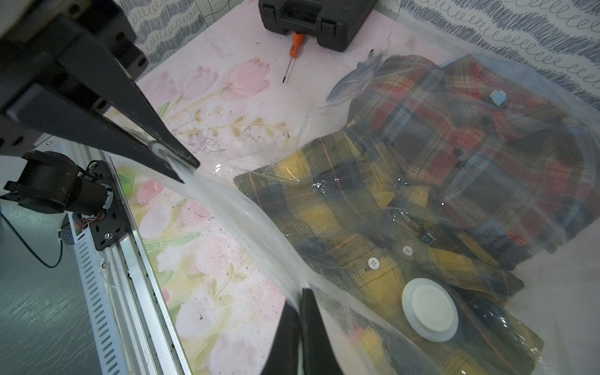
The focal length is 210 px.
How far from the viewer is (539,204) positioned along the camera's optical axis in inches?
10.40

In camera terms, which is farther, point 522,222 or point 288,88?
point 288,88

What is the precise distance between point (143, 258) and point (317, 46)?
0.56 m

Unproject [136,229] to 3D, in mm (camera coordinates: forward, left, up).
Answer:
(424, 325, -86)

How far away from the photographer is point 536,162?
0.28 meters

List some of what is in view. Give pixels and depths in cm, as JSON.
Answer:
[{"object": "screwdriver", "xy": [293, 51], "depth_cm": 48.6}]

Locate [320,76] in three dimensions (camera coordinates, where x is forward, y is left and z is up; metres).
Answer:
(0.465, -0.053, 0.222)

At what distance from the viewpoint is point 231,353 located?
0.32 meters

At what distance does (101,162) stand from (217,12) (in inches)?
19.75

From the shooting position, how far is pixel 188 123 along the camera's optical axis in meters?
0.49

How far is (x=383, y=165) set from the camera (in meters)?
0.33

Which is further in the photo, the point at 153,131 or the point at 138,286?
the point at 138,286

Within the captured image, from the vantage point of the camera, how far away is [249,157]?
43.0 cm

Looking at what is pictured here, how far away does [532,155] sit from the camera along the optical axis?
0.28 metres

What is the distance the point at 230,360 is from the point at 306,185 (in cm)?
27.5

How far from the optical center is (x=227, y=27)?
22.93 inches

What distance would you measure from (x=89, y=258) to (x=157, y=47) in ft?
1.72
